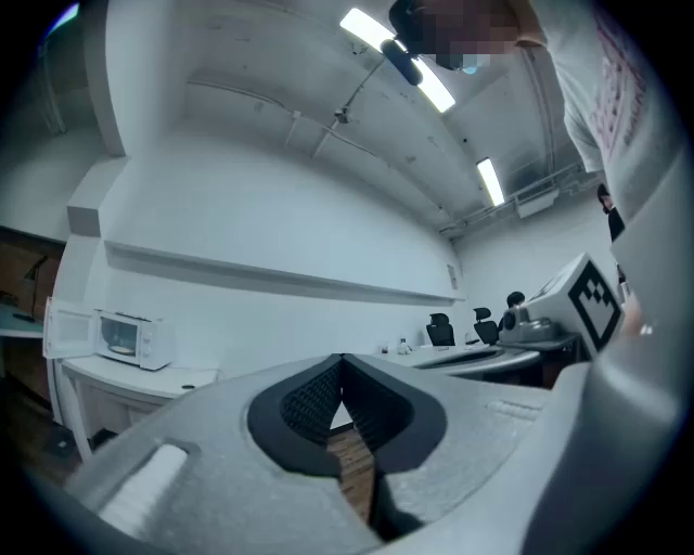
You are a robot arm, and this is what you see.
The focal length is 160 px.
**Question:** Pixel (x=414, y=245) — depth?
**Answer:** 2.67 m

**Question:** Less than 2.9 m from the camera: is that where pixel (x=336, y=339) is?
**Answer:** yes

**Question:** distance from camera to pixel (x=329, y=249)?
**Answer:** 1.58 m

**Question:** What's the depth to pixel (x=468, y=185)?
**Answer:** 2.48 m

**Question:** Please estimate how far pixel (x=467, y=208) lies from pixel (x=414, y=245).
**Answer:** 1.92 m

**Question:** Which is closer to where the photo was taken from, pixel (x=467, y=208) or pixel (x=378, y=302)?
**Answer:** pixel (x=378, y=302)

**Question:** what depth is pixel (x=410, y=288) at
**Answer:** 2.22 m

